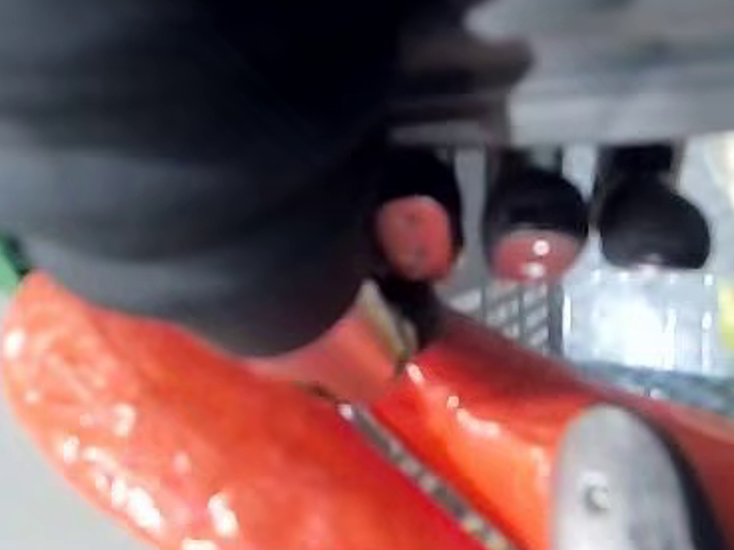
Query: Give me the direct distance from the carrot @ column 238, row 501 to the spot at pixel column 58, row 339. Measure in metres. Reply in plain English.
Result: It's about 0.044 metres.
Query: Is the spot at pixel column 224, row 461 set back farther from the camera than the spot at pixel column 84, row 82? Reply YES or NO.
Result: YES.
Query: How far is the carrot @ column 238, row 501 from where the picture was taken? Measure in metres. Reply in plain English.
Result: 0.101 metres or so.
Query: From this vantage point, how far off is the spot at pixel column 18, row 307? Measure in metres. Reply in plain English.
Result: The camera is 0.117 metres from the spot at pixel column 18, row 307.
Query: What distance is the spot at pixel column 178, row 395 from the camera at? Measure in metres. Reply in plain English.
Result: Looks like 0.108 metres.
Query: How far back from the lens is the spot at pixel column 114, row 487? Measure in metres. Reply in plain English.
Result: 0.108 metres from the camera.
